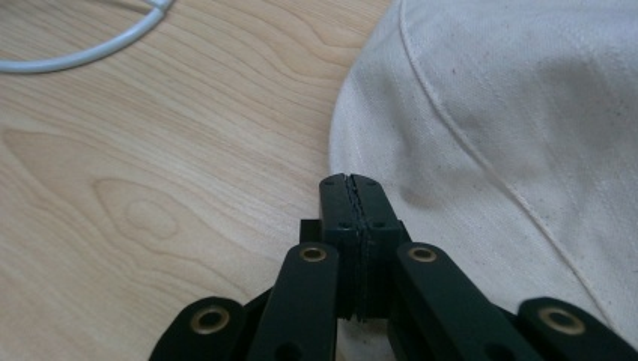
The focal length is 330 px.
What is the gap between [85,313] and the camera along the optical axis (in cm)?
11.5

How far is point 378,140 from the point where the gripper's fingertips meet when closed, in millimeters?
29

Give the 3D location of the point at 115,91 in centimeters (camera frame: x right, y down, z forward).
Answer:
(-9.9, -4.4, 15.8)

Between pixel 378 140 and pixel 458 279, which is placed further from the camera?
pixel 378 140

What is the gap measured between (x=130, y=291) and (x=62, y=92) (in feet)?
0.36

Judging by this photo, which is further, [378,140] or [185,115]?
[185,115]

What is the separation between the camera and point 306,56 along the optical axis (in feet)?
0.55

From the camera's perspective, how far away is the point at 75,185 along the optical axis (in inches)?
5.37

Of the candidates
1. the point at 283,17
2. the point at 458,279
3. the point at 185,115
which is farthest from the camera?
the point at 283,17

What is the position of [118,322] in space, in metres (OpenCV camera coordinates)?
(-0.070, 0.050, 0.113)

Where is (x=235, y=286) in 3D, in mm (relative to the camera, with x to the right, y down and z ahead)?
(-30, 38, 118)

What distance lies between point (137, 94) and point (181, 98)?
2.2 cm

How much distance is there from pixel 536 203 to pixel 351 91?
0.259 ft

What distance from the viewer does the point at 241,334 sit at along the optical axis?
0.05 meters

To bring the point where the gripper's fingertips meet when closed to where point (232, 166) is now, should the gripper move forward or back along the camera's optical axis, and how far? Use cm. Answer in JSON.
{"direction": "forward", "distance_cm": 2.7}

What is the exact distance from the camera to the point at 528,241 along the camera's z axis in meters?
0.10

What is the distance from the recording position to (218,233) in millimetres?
127

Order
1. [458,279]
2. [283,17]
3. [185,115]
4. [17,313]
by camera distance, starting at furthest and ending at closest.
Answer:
[283,17] → [185,115] → [17,313] → [458,279]

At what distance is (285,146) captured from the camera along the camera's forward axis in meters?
0.14

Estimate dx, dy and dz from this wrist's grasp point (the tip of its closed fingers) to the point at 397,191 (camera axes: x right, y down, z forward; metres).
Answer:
(0.020, -0.002, 0.005)

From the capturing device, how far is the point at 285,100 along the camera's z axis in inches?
6.09

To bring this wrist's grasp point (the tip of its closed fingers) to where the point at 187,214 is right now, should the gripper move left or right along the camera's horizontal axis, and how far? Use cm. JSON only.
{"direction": "left", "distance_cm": 6.1}

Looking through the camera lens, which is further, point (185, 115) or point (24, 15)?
point (24, 15)

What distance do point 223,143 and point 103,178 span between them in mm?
52

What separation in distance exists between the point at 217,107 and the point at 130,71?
0.174 feet

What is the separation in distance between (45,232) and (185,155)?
60 millimetres

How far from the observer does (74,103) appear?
0.15 metres
